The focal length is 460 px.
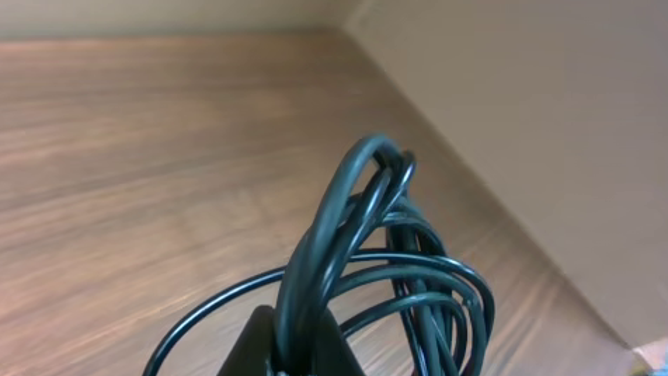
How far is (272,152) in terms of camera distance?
0.627 m

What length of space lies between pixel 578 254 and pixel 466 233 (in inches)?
8.44

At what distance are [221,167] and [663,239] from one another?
665 millimetres

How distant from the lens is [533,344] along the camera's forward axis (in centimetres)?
67.5

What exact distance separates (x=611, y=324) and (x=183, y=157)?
0.747 m

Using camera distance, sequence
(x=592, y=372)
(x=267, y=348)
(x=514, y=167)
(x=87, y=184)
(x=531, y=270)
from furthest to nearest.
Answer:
(x=514, y=167) > (x=531, y=270) > (x=592, y=372) > (x=87, y=184) > (x=267, y=348)

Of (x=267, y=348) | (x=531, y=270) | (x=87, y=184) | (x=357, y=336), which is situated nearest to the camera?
(x=267, y=348)

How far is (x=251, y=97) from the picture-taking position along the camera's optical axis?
67.5cm

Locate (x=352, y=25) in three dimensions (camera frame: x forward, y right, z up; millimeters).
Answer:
(968, 39, 348)

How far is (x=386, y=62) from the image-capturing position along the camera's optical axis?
3.098 ft

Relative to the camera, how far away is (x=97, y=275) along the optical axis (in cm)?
40.5

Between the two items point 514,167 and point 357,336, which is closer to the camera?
point 357,336

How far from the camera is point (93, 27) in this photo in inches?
22.78

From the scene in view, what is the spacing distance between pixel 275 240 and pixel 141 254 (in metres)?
0.158

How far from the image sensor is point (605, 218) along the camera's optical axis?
77.0cm

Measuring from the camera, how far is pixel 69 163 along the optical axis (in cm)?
45.4

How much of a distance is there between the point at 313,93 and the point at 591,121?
1.457 feet

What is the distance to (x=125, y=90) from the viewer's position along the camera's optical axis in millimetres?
552

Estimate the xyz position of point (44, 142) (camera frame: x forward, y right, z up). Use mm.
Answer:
(452, -306, 48)

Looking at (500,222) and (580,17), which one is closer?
(580,17)

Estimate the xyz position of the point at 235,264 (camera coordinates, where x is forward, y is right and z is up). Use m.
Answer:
(0.490, -0.108, -0.083)

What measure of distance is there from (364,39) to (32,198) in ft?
2.401

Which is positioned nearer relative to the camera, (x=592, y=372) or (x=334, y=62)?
(x=592, y=372)
